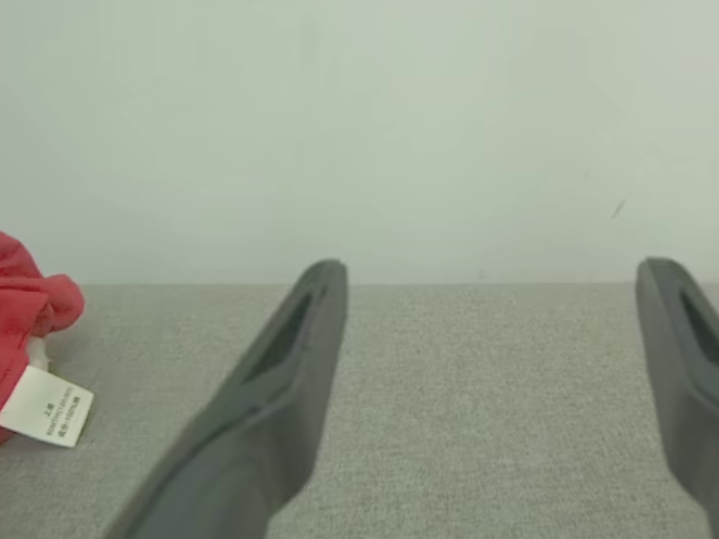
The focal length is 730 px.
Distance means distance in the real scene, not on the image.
the point at column 194, row 182 to the point at column 453, row 448 dist ... 15.0 inches
the point at column 627, row 438 to the point at column 45, row 353 dist ... 11.4 inches
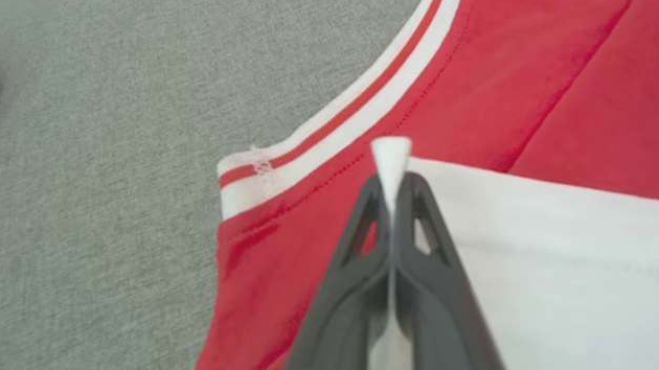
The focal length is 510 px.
the point at column 239, row 140 to the point at column 627, row 360 dist ... 5.2 inches
the point at column 512, row 139 to the point at column 223, row 257 dist ... 3.3 inches
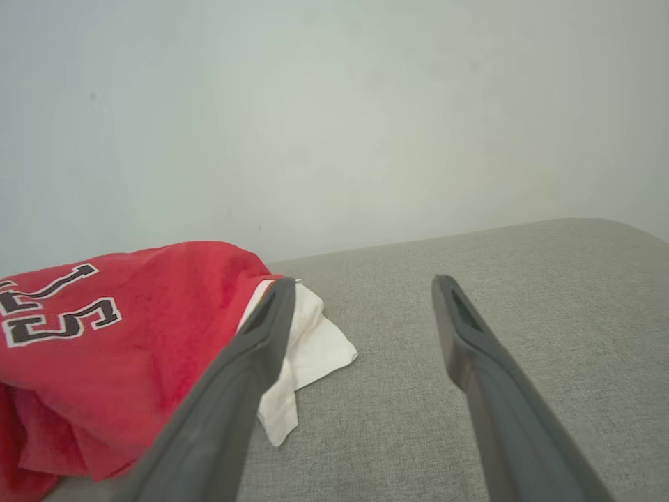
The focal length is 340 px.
the point at column 448, row 423 to the point at column 452, row 143 dist ... 17.8 inches
the point at column 120, row 270 to the point at column 483, row 276 dist ... 12.1 inches
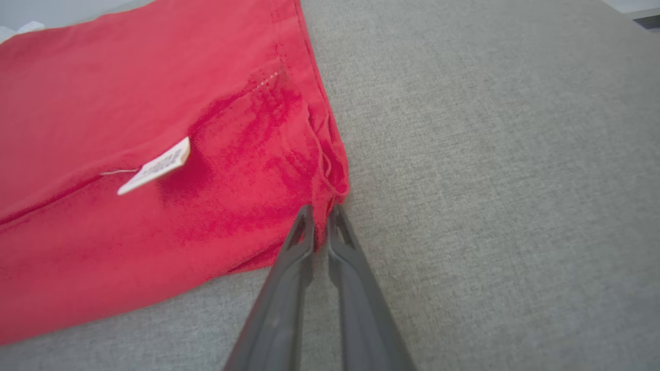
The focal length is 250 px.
the point at column 72, row 110 to the point at column 406, row 259 dist ... 8.6 inches
the point at column 574, row 27 to the point at column 327, row 84 dist ... 6.4 inches
